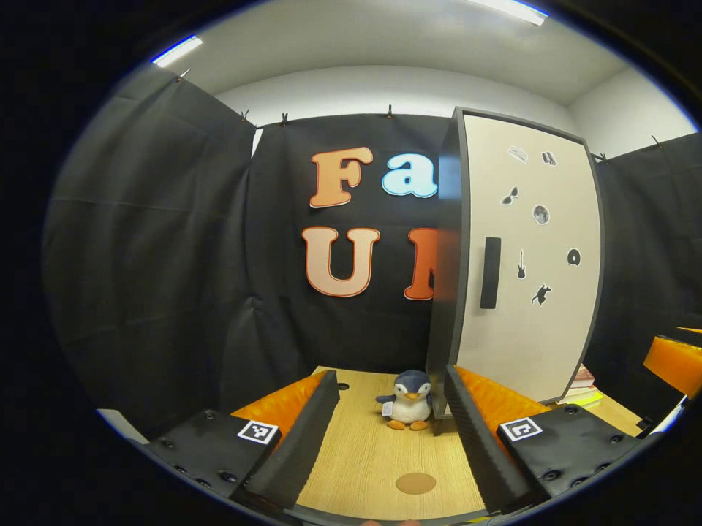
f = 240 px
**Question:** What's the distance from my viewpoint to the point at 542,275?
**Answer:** approx. 35.4 cm

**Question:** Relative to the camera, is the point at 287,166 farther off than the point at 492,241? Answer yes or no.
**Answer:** yes

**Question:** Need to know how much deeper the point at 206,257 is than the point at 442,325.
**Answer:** approx. 28.7 cm

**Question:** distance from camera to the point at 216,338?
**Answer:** approx. 80.9 cm

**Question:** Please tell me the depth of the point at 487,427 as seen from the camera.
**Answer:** approx. 6.2 cm

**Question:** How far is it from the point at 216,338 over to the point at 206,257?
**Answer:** approx. 37.1 cm

